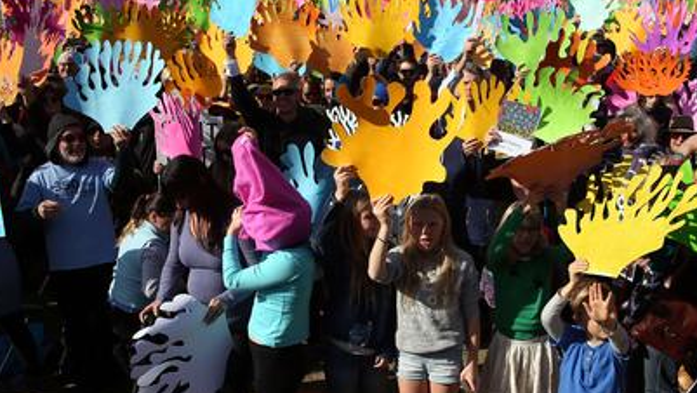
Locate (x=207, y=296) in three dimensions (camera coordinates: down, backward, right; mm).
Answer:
(497, -4434, -697)

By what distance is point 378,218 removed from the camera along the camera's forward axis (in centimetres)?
390

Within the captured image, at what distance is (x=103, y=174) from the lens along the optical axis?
559 cm

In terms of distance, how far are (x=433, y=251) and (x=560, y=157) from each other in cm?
73

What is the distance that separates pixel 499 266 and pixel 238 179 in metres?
1.31

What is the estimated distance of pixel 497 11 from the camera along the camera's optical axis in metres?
12.7

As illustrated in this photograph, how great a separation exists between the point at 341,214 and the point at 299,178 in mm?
400

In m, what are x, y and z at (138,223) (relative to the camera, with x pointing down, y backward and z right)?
(0.15, -4.92, -1.15)

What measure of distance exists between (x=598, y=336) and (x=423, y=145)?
1118 millimetres

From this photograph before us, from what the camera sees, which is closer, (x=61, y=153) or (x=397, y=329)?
(x=397, y=329)

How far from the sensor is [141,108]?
5.57 metres

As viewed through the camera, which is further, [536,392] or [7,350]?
[7,350]

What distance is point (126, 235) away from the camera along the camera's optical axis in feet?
16.2

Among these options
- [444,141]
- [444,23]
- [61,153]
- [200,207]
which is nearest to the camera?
[444,141]

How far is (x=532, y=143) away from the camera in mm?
4834

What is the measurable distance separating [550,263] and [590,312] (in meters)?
0.52

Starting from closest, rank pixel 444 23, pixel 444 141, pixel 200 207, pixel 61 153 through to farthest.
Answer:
pixel 444 141
pixel 200 207
pixel 61 153
pixel 444 23

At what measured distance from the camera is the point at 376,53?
805cm

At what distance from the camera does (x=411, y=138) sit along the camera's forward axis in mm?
3829

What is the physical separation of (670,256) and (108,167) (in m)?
3.42

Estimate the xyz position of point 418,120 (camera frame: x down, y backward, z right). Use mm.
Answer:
(-330, -3818, 304)

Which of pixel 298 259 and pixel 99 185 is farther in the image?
pixel 99 185

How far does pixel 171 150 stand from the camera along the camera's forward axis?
202 inches
